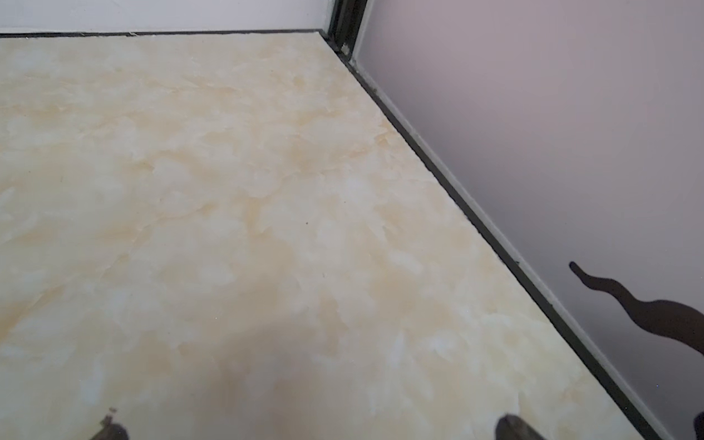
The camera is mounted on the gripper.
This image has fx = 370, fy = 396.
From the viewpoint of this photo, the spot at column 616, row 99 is 11.1 inches away.
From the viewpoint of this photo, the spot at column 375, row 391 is 8.2 inches away.
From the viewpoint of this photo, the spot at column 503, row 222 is 14.8 inches away.
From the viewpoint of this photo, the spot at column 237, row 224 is 9.8 inches away.
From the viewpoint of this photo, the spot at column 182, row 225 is 9.3 inches away.
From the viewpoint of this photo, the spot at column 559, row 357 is 10.2 inches away.
